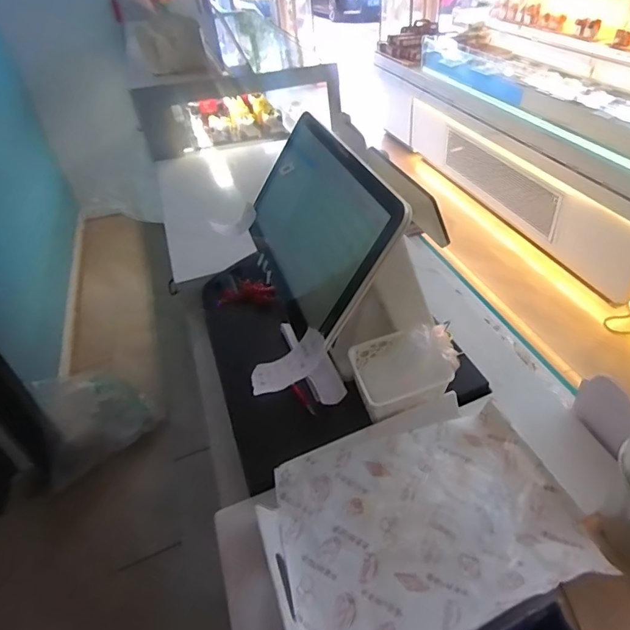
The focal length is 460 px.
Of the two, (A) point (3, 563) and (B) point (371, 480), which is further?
(A) point (3, 563)

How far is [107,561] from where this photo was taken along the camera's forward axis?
1.778 m

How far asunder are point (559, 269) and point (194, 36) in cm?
207.5

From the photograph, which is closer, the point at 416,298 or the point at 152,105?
the point at 416,298

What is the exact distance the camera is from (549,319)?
2460 millimetres

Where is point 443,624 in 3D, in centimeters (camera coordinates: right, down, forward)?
(15.1, 34.2, 55.1)

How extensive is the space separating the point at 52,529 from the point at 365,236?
1.670m

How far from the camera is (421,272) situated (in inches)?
44.30

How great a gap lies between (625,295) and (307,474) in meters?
2.004

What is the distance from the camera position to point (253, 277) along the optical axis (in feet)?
3.430

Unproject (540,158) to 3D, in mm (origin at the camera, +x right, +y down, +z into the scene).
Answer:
(1218, -848, 2234)

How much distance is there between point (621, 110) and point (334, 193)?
2.403 m

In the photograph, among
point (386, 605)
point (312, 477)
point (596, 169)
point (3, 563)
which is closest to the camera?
point (386, 605)

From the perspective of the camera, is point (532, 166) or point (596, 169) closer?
point (596, 169)

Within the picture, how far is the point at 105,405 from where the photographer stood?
1.796 m

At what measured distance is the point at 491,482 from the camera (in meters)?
0.663

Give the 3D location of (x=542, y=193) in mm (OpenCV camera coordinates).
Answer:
(1242, -670, 2274)

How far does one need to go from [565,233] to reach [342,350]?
6.295 ft

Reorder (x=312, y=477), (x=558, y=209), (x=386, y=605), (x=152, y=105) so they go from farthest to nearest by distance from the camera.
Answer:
(x=558, y=209) → (x=152, y=105) → (x=312, y=477) → (x=386, y=605)

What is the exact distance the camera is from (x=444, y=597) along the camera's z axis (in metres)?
0.576

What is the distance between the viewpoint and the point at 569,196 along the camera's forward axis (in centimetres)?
209.5

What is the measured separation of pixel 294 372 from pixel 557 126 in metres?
2.193

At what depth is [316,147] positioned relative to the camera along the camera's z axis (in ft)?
2.231
